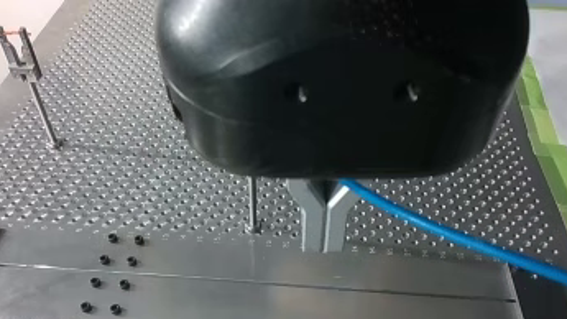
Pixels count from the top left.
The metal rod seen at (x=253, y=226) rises 0.058 metres from the tabletop.
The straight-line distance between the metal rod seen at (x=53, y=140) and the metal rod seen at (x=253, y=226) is 0.306 metres.
